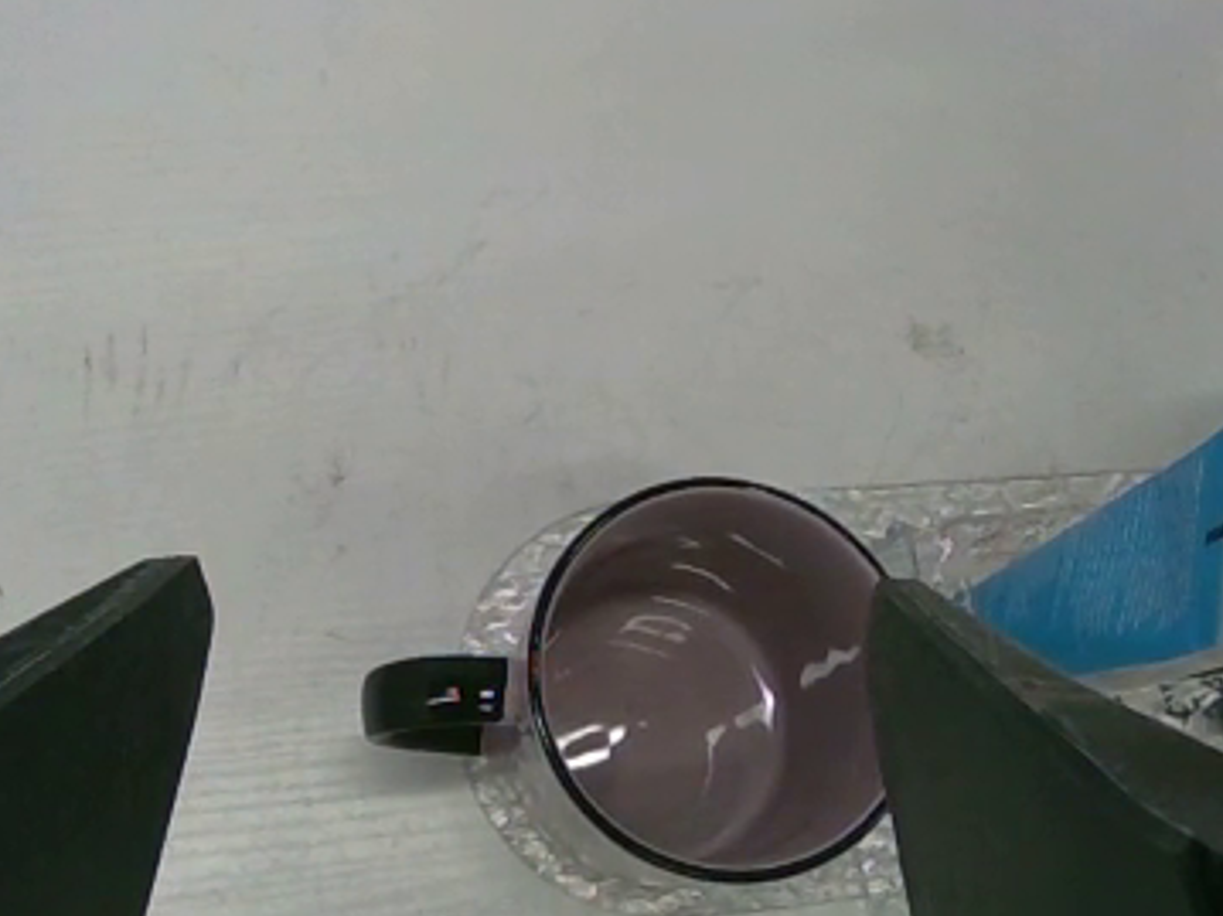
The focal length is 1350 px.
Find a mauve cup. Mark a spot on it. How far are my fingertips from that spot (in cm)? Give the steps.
Where the fingertips would meet: at (530, 602), depth ≈ 14.9 cm
Mauve cup: at (710, 689), depth ≈ 36.9 cm
Forward = object depth − fingertip depth = 36.9 − 14.9 = 22.0 cm
Right of the fingertips ≈ 4.2 cm
Down from the fingertips ≈ 4.9 cm
Distance = √(forward² + right² + down²) = √(22.0² + 4.2² + 4.9²) = 22.9 cm
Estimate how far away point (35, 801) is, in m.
0.105
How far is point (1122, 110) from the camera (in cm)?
47.8
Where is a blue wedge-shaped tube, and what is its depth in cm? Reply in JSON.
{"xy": [1112, 604], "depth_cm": 27.3}
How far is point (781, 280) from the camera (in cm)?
43.1
